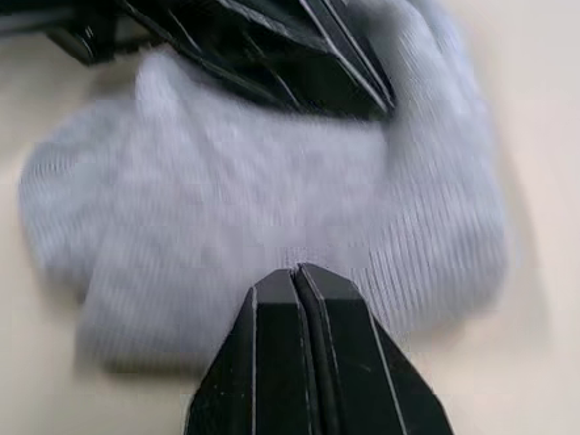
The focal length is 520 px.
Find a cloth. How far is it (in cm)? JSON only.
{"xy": [177, 191], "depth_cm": 10.5}
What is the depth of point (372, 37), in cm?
12.6
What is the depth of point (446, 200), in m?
0.10
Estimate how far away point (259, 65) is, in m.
0.12
